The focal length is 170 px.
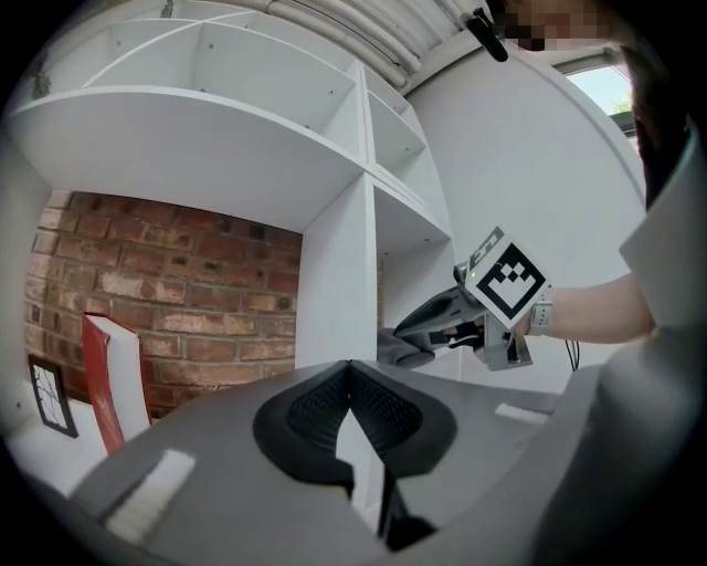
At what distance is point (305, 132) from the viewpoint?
0.15 m

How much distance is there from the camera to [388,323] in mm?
493

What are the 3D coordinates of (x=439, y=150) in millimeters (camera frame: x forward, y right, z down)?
(731, 483, -724)

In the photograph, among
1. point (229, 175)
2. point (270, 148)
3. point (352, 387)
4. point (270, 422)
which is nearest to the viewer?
point (270, 422)

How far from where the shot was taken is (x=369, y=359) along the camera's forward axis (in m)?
0.16

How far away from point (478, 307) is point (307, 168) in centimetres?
26.5

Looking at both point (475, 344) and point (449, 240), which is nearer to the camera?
point (475, 344)

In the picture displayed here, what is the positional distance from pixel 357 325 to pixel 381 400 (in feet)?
0.34

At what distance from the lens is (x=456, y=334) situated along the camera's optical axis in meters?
0.17

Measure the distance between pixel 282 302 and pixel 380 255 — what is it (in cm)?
31.1

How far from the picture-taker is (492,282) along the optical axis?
123 millimetres

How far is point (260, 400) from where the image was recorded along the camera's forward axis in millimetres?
55

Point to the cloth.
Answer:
(399,353)

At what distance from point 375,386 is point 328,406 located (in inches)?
1.13

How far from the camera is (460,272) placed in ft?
0.61

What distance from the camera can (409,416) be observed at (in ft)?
0.19

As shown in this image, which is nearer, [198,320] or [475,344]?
[475,344]

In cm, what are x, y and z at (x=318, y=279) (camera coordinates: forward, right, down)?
(27.4, -5.6, -0.2)
